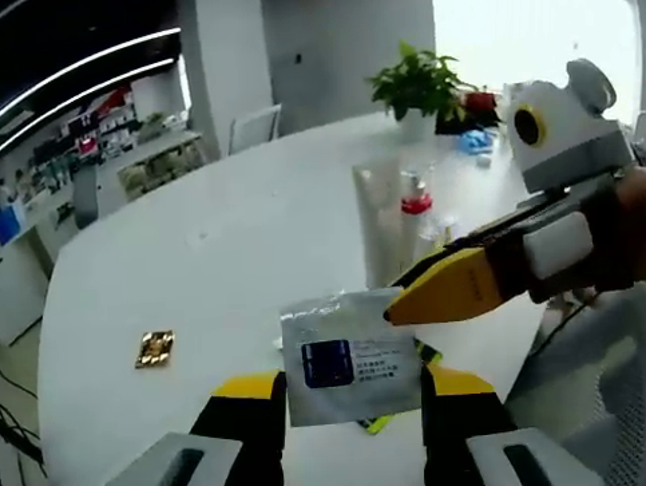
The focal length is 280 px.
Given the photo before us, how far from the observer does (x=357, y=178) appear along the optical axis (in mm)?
253

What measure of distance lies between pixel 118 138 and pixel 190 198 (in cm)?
454.2

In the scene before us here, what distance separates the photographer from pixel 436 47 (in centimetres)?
186.2

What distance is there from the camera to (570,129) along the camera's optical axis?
99mm

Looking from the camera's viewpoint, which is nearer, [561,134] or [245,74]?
[561,134]

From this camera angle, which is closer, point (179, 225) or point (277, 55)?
point (179, 225)

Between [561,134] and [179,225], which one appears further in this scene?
[179,225]

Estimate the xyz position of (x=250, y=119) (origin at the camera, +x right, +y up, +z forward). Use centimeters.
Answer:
(-33.7, 56.2, 118.4)

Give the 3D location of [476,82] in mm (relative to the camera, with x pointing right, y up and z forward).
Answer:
(1233, 1338, 1802)

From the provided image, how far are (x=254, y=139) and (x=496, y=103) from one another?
4.217 ft

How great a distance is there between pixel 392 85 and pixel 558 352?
0.981 m

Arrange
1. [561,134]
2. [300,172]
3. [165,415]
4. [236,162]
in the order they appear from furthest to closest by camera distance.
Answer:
1. [236,162]
2. [300,172]
3. [165,415]
4. [561,134]

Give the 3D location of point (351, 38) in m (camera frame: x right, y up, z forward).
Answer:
(0.240, 2.049, 2.283)

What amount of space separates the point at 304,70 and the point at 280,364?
3.252 meters

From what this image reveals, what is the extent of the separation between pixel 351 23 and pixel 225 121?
1581 millimetres

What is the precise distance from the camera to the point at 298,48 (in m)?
2.665

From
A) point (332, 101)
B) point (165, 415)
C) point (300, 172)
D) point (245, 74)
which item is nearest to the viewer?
point (165, 415)

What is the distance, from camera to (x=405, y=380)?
4.39 inches

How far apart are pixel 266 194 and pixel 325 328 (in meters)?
0.609

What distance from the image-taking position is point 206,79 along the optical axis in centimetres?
211.6

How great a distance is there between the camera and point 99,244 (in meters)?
0.651

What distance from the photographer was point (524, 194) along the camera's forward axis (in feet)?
1.787

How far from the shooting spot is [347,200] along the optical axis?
0.612m
